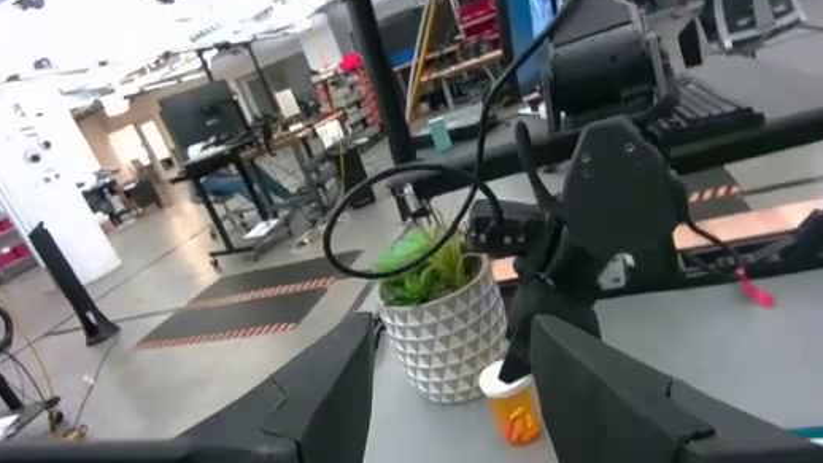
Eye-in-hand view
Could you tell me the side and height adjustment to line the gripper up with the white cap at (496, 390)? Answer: 2.5 inches to the right and 8.3 inches down, then it's aligned.
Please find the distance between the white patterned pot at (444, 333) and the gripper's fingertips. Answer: Close to 15.7 inches.
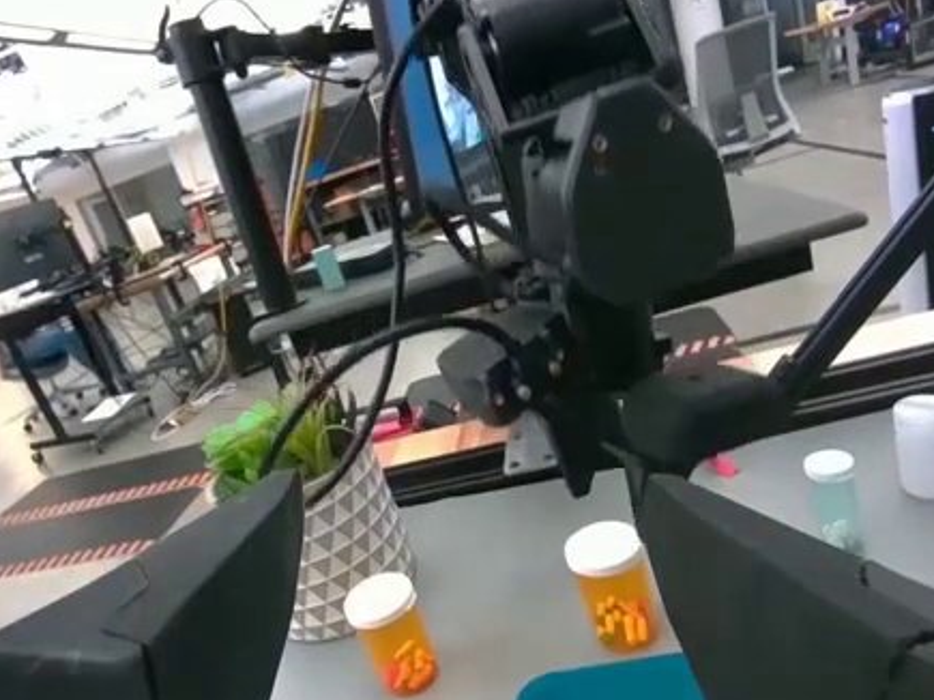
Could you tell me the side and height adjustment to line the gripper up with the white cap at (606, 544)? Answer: 4.0 inches to the right and 6.8 inches down, then it's aligned.
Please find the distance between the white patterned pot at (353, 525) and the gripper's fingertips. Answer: Close to 15.5 inches.
